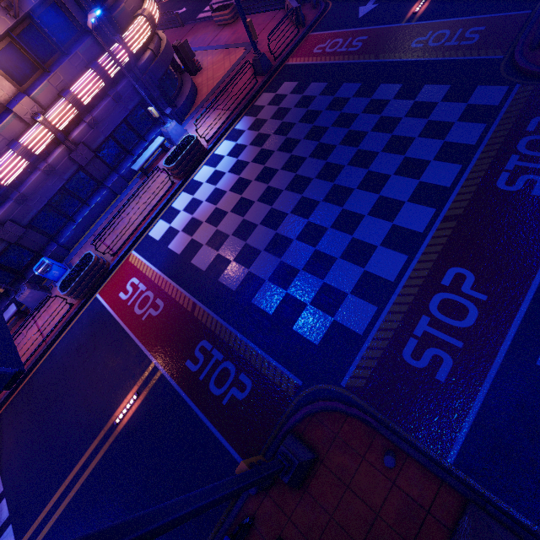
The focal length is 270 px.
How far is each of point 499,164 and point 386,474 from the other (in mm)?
9162

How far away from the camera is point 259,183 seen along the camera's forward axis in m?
11.9

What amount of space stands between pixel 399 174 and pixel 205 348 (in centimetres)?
904

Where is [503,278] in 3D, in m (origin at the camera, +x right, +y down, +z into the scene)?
(5.93, 0.23, 6.86)

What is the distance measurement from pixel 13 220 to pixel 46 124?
191 inches

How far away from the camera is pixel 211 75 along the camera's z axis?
59.8 ft

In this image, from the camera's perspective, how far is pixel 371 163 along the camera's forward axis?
1006 cm

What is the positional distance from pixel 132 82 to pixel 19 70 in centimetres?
436

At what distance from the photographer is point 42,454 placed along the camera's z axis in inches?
391

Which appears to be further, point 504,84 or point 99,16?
point 99,16

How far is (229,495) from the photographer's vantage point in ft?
12.8

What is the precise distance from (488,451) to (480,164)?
25.8ft

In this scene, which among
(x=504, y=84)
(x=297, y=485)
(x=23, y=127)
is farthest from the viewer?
(x=23, y=127)

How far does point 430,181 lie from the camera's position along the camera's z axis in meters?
8.81

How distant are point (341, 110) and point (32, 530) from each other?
19246mm

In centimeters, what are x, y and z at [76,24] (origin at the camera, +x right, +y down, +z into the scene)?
(-876, -1109, 1221)

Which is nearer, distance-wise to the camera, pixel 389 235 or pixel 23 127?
pixel 389 235

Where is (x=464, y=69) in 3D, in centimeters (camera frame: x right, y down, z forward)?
(745, -768, 1034)

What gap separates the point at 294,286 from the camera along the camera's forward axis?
9.02 metres

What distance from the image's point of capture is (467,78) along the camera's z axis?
10.1 meters

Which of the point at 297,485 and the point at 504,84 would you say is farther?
the point at 504,84

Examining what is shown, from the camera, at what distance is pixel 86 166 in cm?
1450

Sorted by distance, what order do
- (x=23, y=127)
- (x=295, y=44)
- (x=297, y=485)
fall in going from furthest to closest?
(x=295, y=44), (x=23, y=127), (x=297, y=485)
